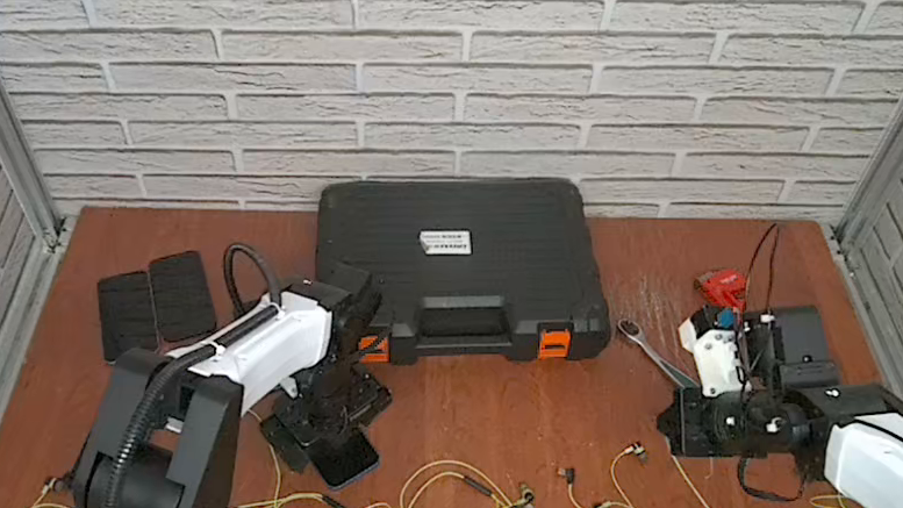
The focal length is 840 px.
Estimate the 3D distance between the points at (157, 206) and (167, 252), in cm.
9.5
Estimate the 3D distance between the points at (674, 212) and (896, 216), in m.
0.297
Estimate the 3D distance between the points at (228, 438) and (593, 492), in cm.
53.3
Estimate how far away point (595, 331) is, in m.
1.039
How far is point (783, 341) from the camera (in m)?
0.700
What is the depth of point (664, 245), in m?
1.224
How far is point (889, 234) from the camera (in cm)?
118.3
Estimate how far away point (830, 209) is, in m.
1.249
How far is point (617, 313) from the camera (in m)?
1.134
